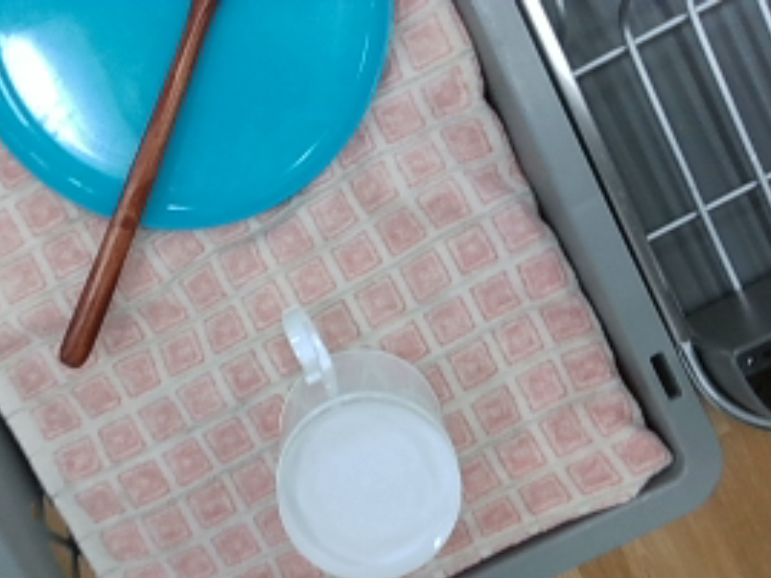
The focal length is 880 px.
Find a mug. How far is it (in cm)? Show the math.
Pixel: (369, 475)
Endpoints: (281, 444), (456, 454)
Size in pixels = sqrt((456 - 281)^2 + (454 - 444)^2) = 175 px
Actual size: about 6.2 cm
Distance from the camera = focal length * actual size / size in pixels = 880 * 6.2 / 175 = 31.2 cm
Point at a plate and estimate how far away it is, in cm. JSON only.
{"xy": [231, 116], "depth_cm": 36.4}
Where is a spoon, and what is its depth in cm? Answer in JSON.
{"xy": [142, 179], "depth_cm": 35.6}
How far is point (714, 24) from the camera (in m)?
0.42
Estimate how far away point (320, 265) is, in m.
0.38
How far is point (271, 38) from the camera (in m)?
0.36
